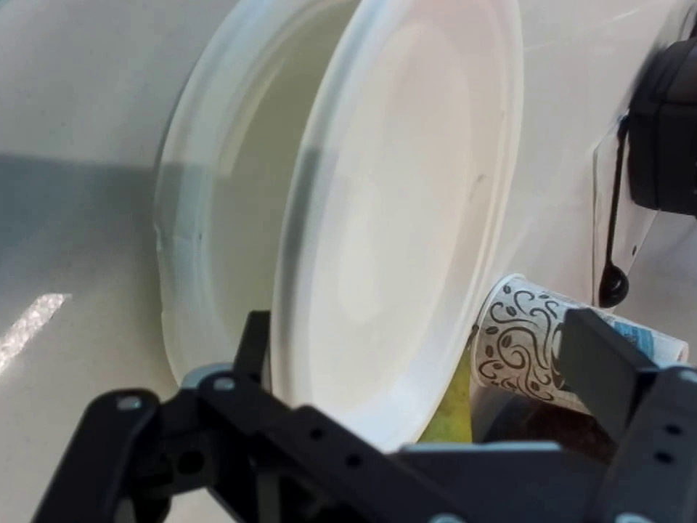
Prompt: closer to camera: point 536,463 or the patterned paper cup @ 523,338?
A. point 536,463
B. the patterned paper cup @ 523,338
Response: A

